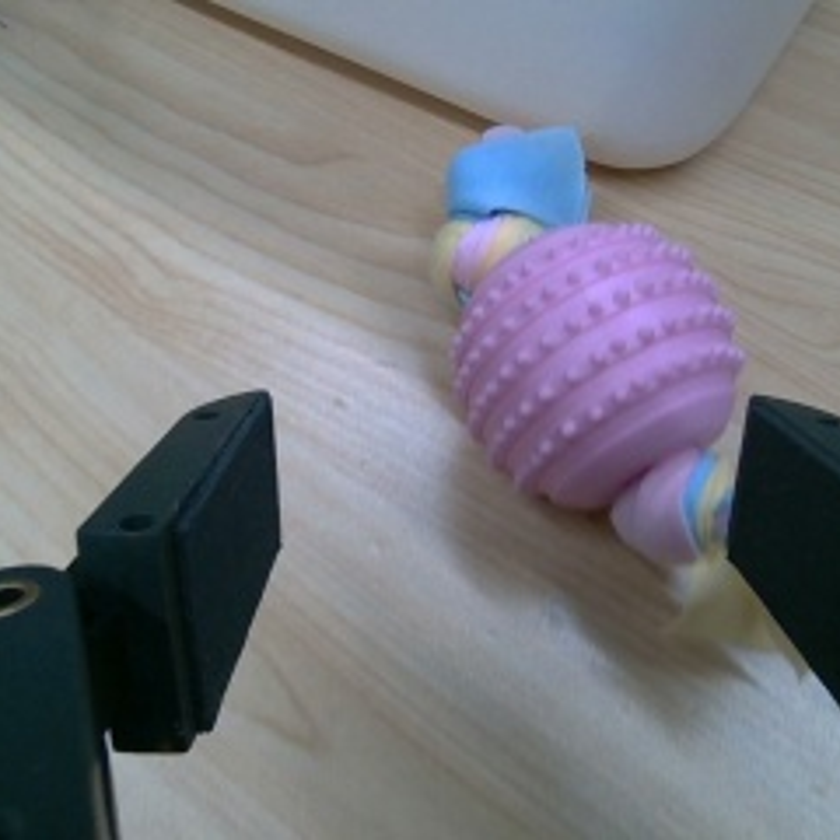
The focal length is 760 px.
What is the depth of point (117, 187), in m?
0.220
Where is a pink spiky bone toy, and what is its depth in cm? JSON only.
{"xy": [596, 351], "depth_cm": 13.0}
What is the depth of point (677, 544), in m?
0.137
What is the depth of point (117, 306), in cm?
19.8
